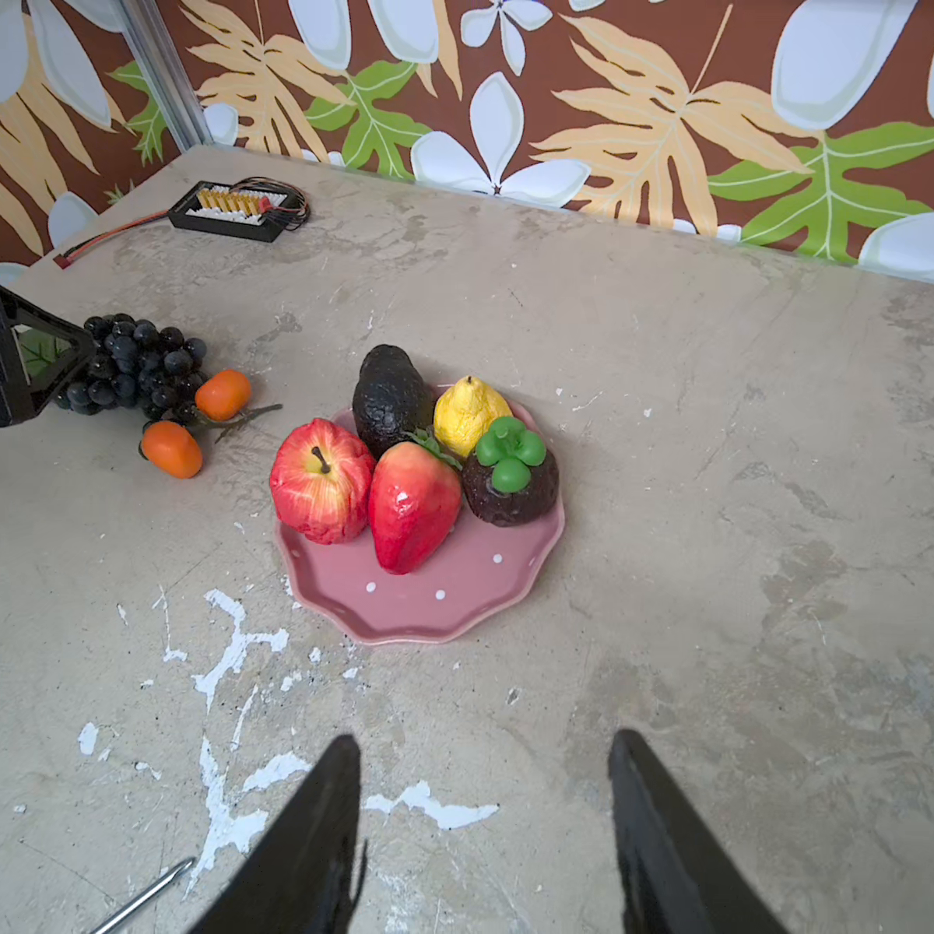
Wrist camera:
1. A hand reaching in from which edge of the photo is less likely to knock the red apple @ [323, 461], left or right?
Right
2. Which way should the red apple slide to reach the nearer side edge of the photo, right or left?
Left
